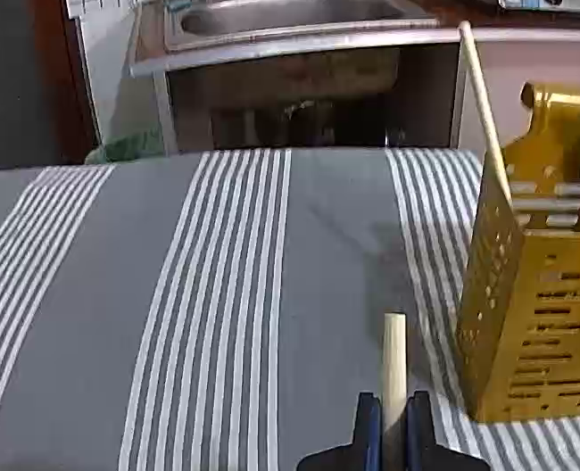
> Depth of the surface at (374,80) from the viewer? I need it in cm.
108.2
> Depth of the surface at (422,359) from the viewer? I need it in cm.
31.8
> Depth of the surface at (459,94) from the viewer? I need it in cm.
105.4
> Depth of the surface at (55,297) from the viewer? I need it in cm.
37.6
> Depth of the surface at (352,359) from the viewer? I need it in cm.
32.1
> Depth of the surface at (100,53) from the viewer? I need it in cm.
138.2
